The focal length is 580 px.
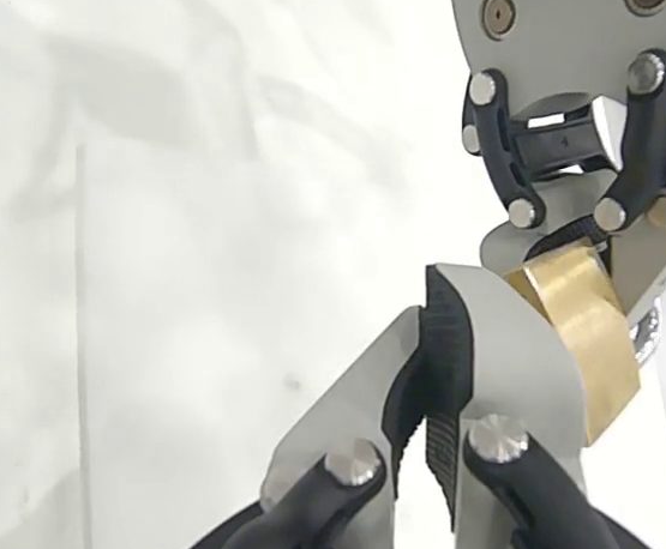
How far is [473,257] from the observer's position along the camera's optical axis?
322mm

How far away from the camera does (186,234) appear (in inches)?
8.97

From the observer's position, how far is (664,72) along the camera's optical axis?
11.0 centimetres

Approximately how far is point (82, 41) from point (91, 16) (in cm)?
1.3

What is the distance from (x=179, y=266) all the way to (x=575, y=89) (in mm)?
152

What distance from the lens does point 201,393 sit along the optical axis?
212 millimetres

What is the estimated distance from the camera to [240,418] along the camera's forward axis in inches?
8.56

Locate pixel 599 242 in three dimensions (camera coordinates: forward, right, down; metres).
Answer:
(0.144, 0.068, -0.008)

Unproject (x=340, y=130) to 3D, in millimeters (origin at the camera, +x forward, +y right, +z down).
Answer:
(290, 3, -70)

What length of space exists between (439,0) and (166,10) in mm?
194

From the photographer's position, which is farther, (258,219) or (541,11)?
(258,219)

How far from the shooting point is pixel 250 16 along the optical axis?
0.277 meters

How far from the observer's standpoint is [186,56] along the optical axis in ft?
0.824

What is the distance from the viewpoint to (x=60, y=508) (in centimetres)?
17.7

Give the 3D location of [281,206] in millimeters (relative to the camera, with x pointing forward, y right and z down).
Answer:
(257, -23, -28)

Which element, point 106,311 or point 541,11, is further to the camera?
point 106,311

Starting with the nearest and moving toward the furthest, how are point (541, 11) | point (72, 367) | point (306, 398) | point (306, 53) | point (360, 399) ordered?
point (360, 399) → point (541, 11) → point (72, 367) → point (306, 398) → point (306, 53)

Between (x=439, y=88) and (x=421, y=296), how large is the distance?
137 millimetres

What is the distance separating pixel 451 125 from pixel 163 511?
0.855 feet

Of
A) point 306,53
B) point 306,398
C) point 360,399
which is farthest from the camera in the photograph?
point 306,53

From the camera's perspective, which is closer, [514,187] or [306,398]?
[514,187]

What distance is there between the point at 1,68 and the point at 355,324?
6.47 inches

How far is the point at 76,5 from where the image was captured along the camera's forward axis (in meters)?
0.230
